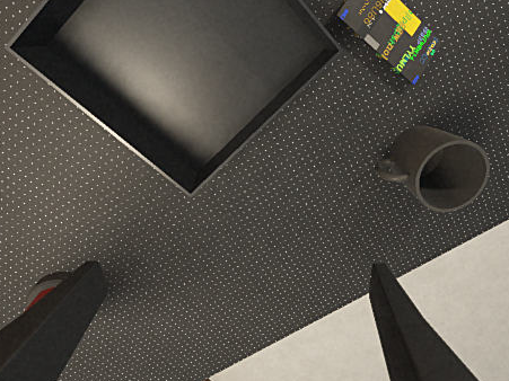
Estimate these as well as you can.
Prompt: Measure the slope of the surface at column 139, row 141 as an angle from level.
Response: 90 deg.

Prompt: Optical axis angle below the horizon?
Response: 65 deg.

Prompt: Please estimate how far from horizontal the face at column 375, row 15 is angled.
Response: 16 deg.

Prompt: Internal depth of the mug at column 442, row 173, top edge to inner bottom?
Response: 82mm.

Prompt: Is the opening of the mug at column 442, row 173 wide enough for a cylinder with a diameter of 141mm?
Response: No.

